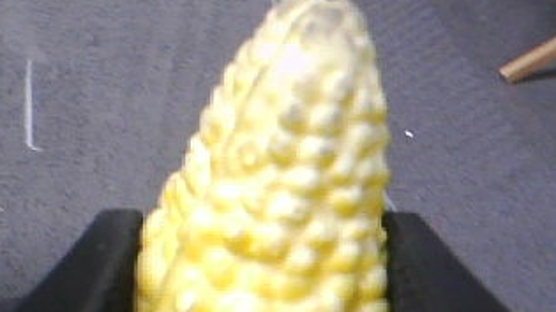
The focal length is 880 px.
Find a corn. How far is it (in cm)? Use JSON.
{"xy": [260, 305], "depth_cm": 9.5}
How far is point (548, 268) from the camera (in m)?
0.727
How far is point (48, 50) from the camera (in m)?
0.806
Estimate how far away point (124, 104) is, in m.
0.772
